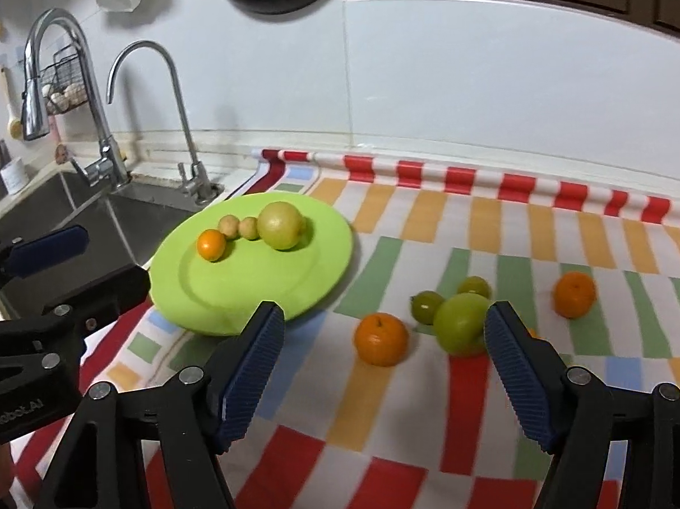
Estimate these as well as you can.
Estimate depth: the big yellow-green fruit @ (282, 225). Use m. Roughly 0.331 m.
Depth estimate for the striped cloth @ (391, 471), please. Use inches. Roughly 6.8 in.
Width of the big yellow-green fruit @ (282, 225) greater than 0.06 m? No.
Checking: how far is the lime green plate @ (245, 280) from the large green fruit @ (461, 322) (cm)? Roughly 20.9 cm.
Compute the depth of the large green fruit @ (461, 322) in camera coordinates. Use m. Roughly 0.229 m.
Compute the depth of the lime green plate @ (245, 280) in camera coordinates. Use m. Roughly 0.315 m.
